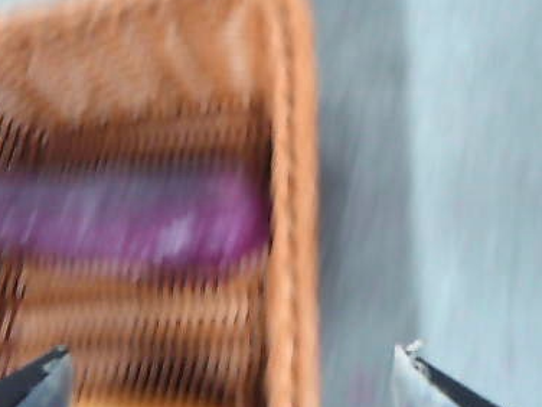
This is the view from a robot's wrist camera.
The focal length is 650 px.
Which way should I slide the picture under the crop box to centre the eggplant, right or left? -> right
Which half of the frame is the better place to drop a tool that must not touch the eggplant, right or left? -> right
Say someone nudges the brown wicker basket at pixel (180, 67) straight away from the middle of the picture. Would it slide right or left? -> left
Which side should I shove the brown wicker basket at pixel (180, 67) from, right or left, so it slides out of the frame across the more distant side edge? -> left
